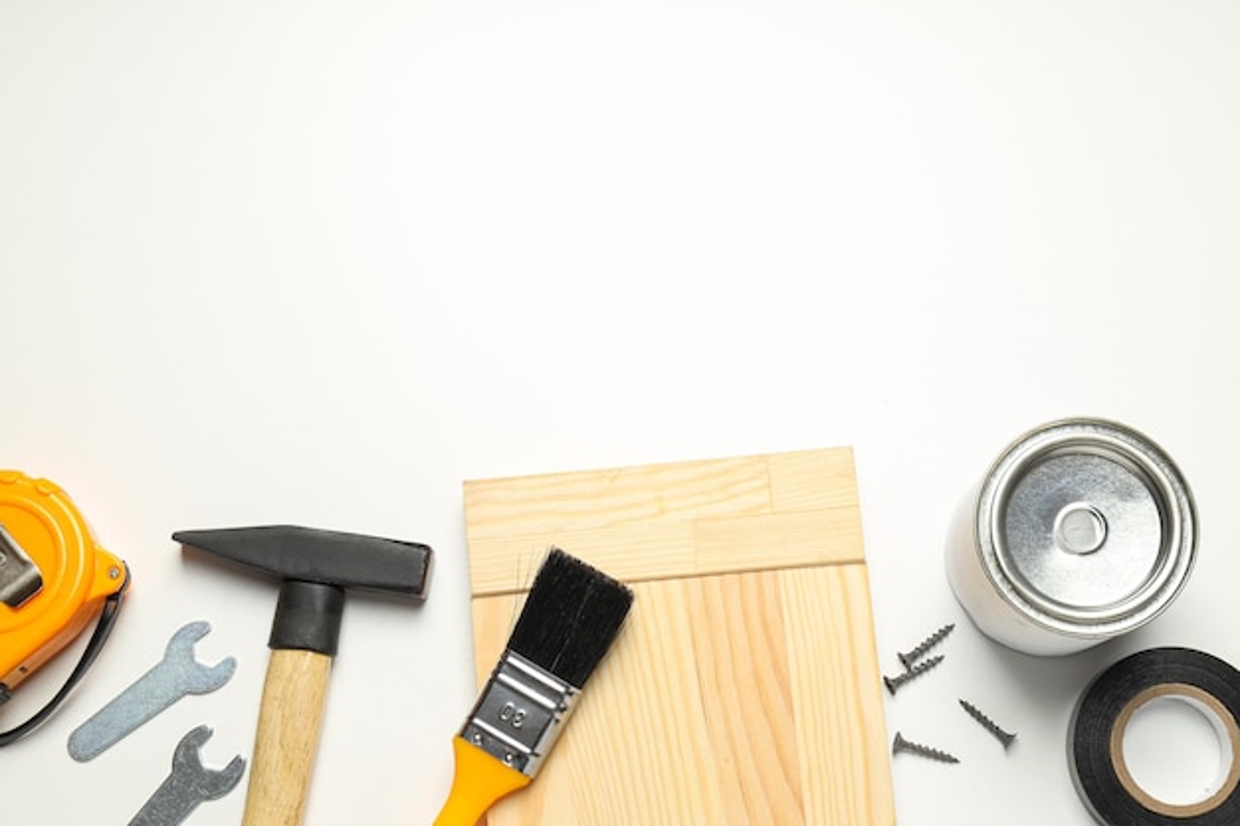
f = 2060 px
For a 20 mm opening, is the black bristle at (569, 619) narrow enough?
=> no
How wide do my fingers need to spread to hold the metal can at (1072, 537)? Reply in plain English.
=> Edge to edge, the metal can at (1072, 537) spans 80 mm.
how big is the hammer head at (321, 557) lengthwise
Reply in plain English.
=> The object referred to as the hammer head at (321, 557) is roughly 97 mm long.
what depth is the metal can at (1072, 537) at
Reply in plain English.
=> Looking through the camera, the metal can at (1072, 537) is about 745 mm away.
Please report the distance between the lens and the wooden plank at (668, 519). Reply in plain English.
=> The depth of the wooden plank at (668, 519) is 773 mm.
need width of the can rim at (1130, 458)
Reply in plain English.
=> To grasp the can rim at (1130, 458), the gripper must open about 79 mm.
